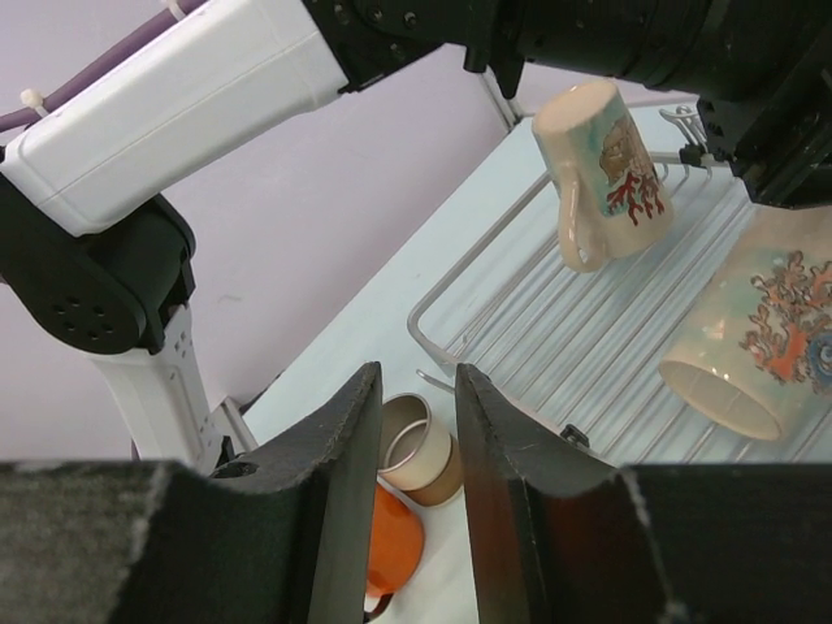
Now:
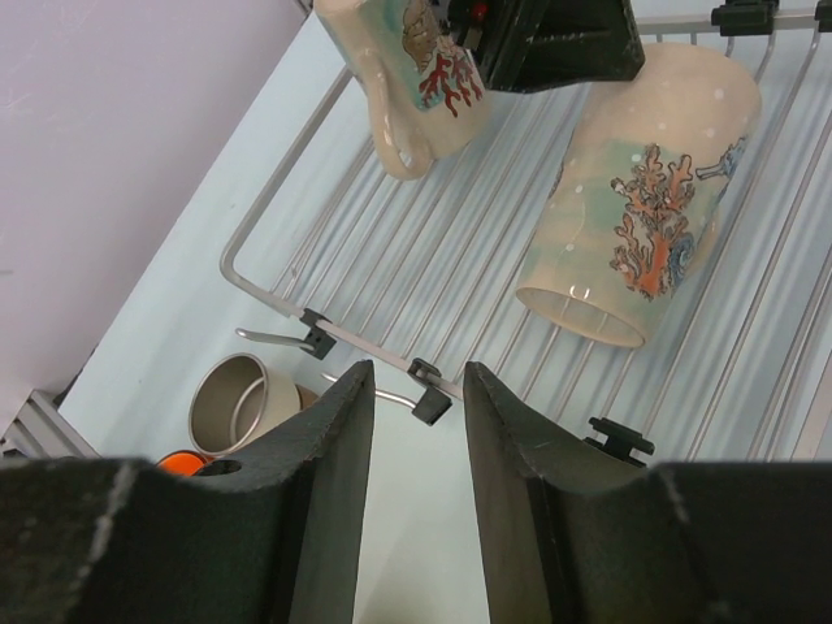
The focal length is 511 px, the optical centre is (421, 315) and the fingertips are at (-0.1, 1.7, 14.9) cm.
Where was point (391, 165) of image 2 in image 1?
[570, 258]
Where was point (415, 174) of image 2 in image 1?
[590, 268]
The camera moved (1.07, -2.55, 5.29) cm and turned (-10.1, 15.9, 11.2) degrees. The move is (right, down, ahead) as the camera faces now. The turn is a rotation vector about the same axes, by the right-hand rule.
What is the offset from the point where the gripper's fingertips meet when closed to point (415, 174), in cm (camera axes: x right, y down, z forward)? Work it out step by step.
Same point in image 1: (590, 268)
Lens distortion: small, but the shift is too small to rely on once the turn is undone
Depth by eye ≈ 38.9 cm
Right of the camera = (x - centre x) · depth / focal length = (415 - 421) · 38.9 / 511 = -0.5 cm
Down from the camera = (y - centre y) · depth / focal length = (174 - 315) · 38.9 / 511 = -10.7 cm
Offset = (right, down, depth) - fingertips = (-0.5, -10.7, 38.9) - (-0.1, 1.7, 14.9) = (-0.4, -12.4, 24.0) cm
Would closing now pinch that exact spot? no
